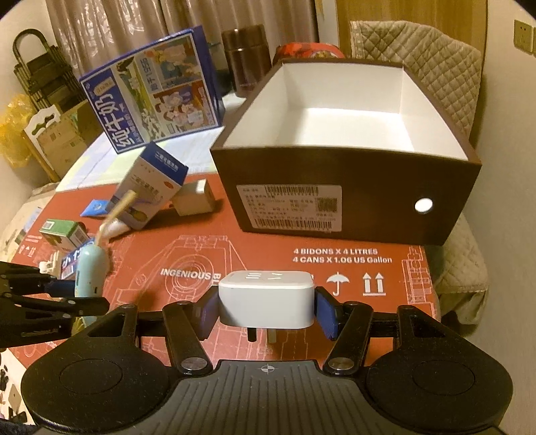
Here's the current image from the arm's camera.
The white plug adapter at (267, 299) has a depth from the camera of 12.0 centimetres.
The blue printed carton at (159, 91) has a depth from the camera of 41.2 centimetres.
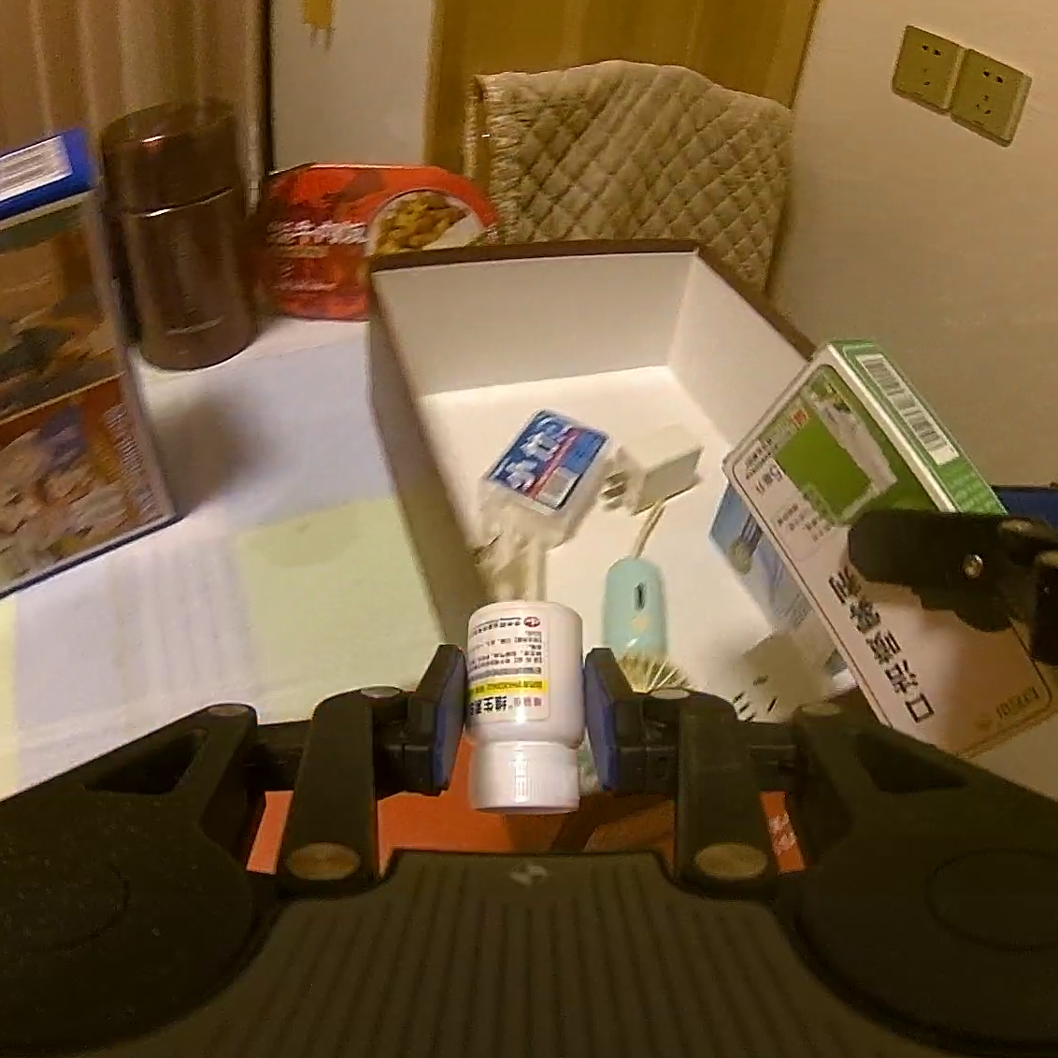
The small white bottle has a depth from the camera of 14.1 centimetres.
The white charger has a depth from the camera of 41.3 centimetres.
